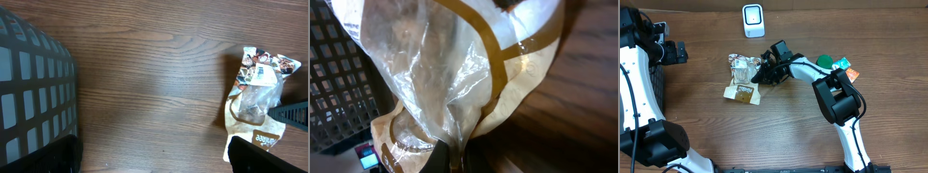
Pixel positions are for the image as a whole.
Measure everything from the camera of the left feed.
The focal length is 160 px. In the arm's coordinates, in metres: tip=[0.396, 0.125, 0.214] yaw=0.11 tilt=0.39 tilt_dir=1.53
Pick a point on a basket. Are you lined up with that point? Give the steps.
Basket: pixel (29, 91)
Spot straight below the gripper: (147, 96)
Offset right in the picture ≈ -0.113 m
Offset up in the picture ≈ 0.026 m
Picture right, in the arm's axes = (cos(yaw), sin(yaw)) = (cos(0.11), sin(0.11)) = (0.994, 0.110)
Picture up, in the arm's axes = (-sin(yaw), cos(yaw)) = (-0.110, 0.994)
Move = offset right × picture right + offset up × picture up = -0.113 × (0.994, 0.110) + 0.026 × (-0.110, 0.994) = (-0.115, 0.013) m
Goal = tip + move = (0.396, 0.125) + (-0.115, 0.013) = (0.281, 0.138) m
Length of the move = √((-0.115)² + 0.013²) = 0.116 m
Lined up (within 0.02 m)? 0.116 ≥ 0.02, so no
